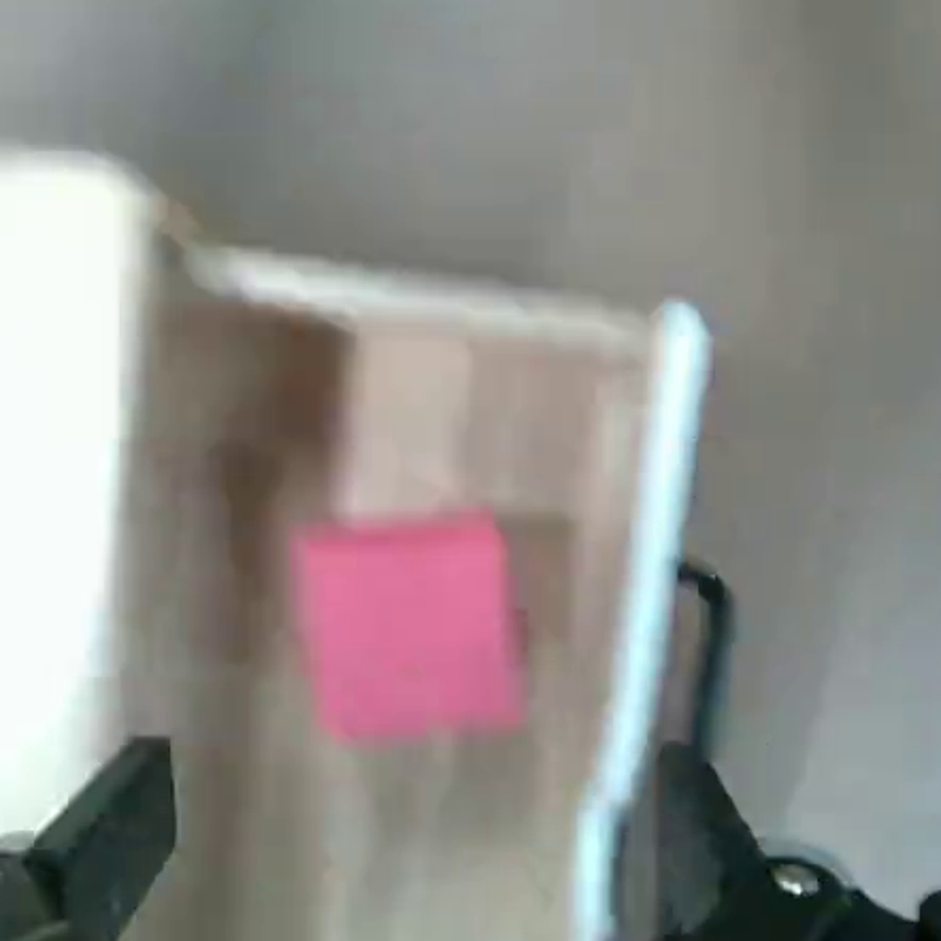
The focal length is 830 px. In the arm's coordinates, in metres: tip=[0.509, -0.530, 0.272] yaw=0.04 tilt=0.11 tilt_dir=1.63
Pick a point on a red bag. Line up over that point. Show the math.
Red bag: pixel (414, 622)
Going straight down, the gripper lands at: (444, 635)
Gap right in the image ~ -0.009 m
Gap up in the image ~ 0.004 m
Image right, in the arm's axes = (cos(yaw), sin(yaw)) = (cos(0.04), sin(0.04)) = (0.999, 0.040)
Image up, in the arm's axes = (-sin(yaw), cos(yaw)) = (-0.040, 0.999)
Move = gap right * image right + gap up * image up = -0.009 * (0.999, 0.040) + 0.004 * (-0.040, 0.999) = (-0.009, 0.004) m
Target = tip + move = (0.509, -0.530) + (-0.009, 0.004) = (0.500, -0.526) m
Distance to move = sqrt((-0.009)**2 + 0.004**2) = 0.010 m
Lined up already (within 0.02 m)? 0.010 < 0.02, so yes
